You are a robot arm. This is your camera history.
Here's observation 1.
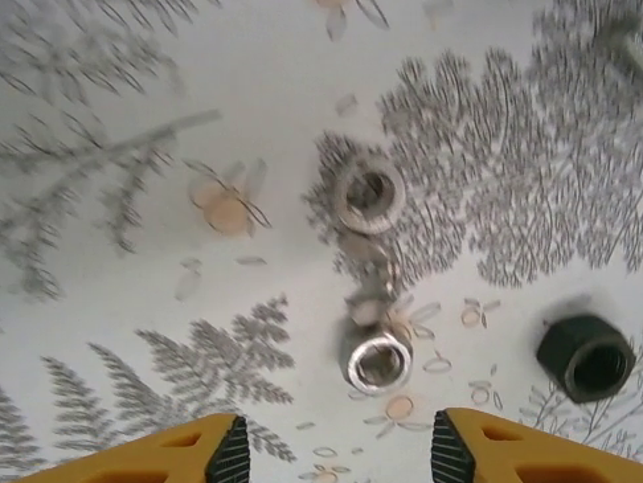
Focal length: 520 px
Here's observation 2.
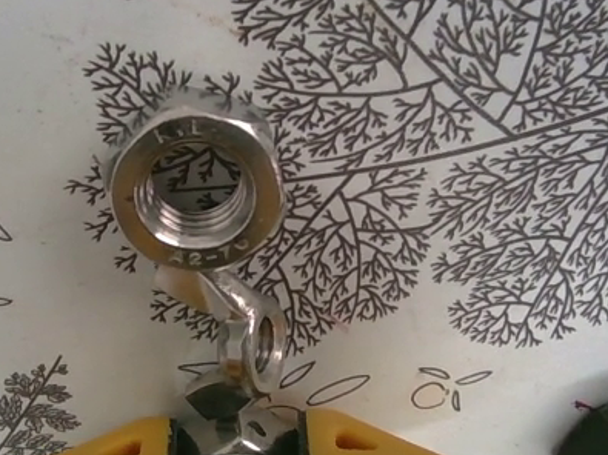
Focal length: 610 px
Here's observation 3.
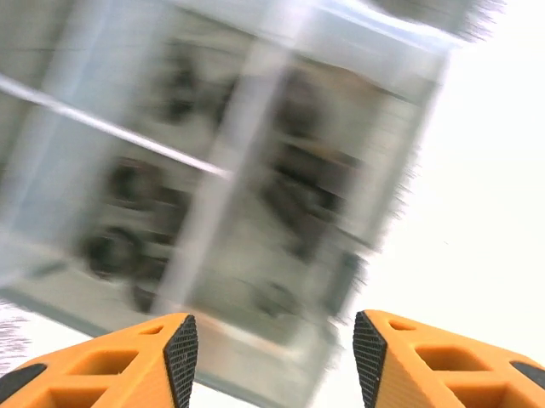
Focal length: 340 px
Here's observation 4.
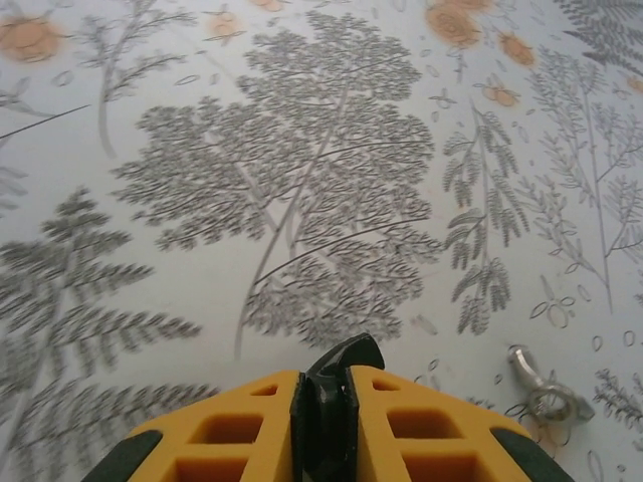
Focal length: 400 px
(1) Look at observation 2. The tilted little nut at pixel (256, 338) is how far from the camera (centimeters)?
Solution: Approx. 8.1 centimeters.
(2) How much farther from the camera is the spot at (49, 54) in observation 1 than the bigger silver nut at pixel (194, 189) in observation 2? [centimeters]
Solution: 4.4 centimeters.
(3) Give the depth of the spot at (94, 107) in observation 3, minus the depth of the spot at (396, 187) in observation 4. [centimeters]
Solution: 3.0 centimeters.
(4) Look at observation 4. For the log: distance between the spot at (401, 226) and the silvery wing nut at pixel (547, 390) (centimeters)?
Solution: Approx. 6.5 centimeters.
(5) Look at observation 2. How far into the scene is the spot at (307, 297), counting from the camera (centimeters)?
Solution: Approx. 8.5 centimeters.
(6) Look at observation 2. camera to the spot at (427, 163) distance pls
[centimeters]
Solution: Approx. 7.8 centimeters.
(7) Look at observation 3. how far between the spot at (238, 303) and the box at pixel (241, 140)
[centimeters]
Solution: Approx. 8.4 centimeters.
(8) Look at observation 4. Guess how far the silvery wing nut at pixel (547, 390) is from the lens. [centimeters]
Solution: Approx. 11.1 centimeters.
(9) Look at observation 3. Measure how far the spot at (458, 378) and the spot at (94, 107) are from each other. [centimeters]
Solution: Approx. 18.7 centimeters.
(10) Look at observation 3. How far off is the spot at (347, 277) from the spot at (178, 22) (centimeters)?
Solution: Approx. 15.1 centimeters.
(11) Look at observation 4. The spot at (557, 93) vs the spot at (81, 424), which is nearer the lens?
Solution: The spot at (81, 424).
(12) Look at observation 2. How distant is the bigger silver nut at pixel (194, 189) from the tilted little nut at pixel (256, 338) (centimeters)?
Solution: Approx. 2.2 centimeters.
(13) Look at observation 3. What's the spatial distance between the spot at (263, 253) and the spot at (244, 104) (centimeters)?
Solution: Approx. 7.8 centimeters.
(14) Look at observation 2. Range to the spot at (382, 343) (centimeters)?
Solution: Approx. 9.1 centimeters.
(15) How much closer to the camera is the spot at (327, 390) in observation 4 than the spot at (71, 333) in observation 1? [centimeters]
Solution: 5.4 centimeters.
